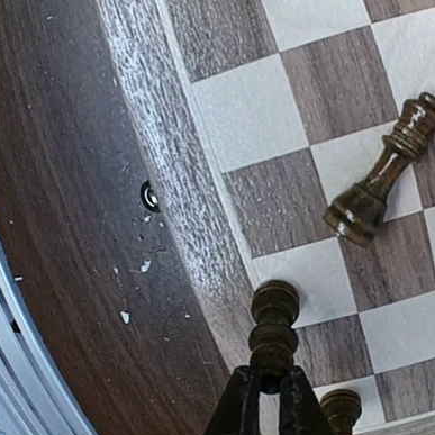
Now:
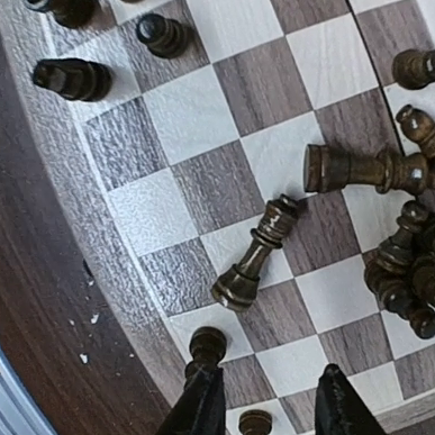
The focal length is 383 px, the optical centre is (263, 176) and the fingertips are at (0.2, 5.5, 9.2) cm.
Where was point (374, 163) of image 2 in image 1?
out of view
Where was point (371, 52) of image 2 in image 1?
out of view
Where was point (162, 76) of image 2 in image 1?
out of view
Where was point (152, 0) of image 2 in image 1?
out of view
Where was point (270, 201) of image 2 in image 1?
[409, 100]
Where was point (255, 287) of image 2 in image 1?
[382, 213]
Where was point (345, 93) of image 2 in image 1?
out of view
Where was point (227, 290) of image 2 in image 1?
[348, 213]
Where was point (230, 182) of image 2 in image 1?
[356, 78]
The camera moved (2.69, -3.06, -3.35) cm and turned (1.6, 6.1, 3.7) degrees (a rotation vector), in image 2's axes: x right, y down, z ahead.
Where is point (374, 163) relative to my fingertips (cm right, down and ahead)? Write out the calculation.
Match in image 1: out of view, so can't triangulate
Depth ≈ 13.3 cm
Right of the camera ≈ 4.0 cm
Down from the camera ≈ -0.5 cm
Offset = (right, down, depth) - fingertips = (4.0, -0.5, 13.3) - (0.2, 5.5, 9.2) = (3.8, -6.0, 4.1) cm
Between the fingers? no
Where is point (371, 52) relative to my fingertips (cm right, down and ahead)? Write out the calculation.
Match in image 1: out of view, so can't triangulate
Depth ≈ 13.7 cm
Right of the camera ≈ 4.1 cm
Down from the camera ≈ -4.8 cm
Offset = (right, down, depth) - fingertips = (4.1, -4.8, 13.7) - (0.2, 5.5, 9.2) = (3.9, -10.3, 4.5) cm
Between the fingers? no
